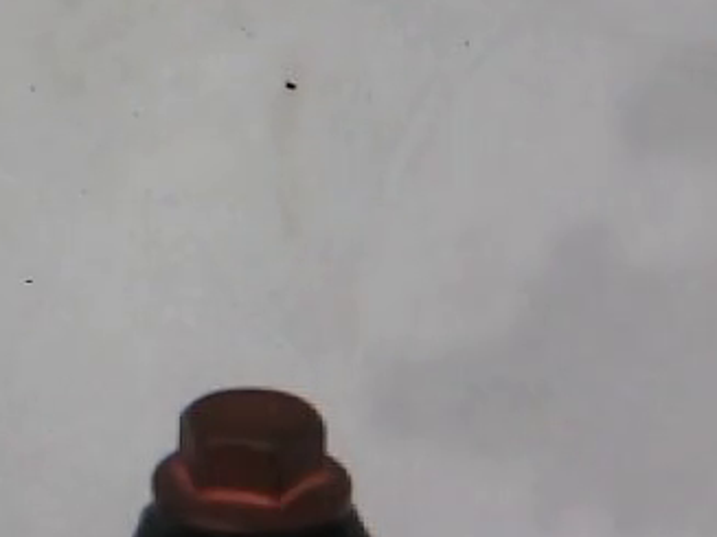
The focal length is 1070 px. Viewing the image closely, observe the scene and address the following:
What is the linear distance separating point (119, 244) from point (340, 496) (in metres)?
0.21

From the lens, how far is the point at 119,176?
0.30m

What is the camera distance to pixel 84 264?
0.30 metres

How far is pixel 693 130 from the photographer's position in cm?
32.2

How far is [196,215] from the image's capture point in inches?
12.05

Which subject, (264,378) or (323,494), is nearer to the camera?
(323,494)

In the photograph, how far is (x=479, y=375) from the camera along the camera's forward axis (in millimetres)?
310

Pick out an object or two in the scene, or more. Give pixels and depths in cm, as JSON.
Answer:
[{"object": "copper-coloured bolt", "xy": [253, 461], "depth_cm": 10.5}]

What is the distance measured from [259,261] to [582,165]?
0.10 meters

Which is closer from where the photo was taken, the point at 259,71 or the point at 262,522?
the point at 262,522

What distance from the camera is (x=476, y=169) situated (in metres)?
0.32

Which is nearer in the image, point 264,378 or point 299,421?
point 299,421

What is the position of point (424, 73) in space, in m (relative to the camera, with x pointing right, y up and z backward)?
(0.019, 0.057, -0.316)

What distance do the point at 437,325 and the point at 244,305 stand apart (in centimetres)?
5.5

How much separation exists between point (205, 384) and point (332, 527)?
20.0 cm

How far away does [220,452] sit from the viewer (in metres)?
0.10

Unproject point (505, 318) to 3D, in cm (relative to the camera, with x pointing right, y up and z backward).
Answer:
(4.1, -1.4, -31.2)

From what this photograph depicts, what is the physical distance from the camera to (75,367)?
29.9cm
